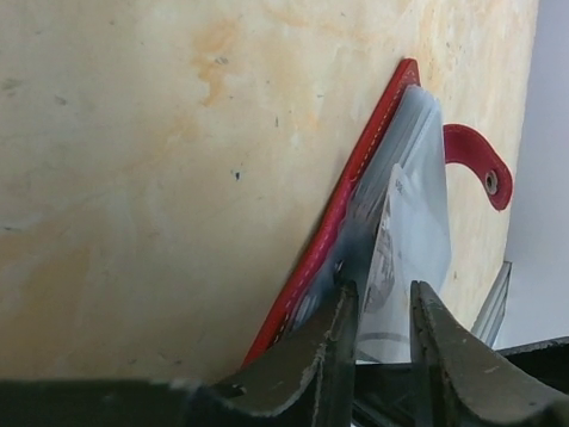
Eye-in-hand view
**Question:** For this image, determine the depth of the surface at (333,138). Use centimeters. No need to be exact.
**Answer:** 14cm.

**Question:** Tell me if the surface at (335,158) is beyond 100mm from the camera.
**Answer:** Yes.

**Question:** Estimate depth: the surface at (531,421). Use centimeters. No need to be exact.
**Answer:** 4cm.

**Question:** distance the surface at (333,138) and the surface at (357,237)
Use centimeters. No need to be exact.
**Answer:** 3cm.

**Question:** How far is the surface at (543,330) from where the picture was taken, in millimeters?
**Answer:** 638mm.

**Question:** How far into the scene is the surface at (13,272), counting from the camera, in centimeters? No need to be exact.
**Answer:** 7cm.

